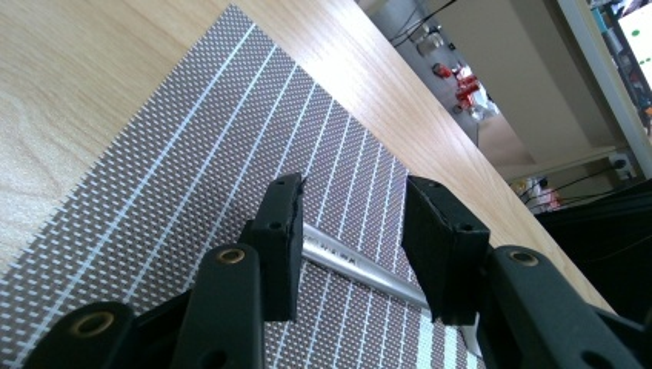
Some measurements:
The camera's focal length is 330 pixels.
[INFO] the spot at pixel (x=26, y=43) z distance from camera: 9.1cm.
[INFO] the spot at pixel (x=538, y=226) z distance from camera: 34.1cm.
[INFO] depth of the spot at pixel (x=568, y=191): 176.6cm.
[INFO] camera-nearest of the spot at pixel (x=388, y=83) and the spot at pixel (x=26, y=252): The spot at pixel (x=26, y=252).
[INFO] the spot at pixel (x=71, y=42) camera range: 9.8cm.
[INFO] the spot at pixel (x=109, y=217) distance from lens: 9.2cm.
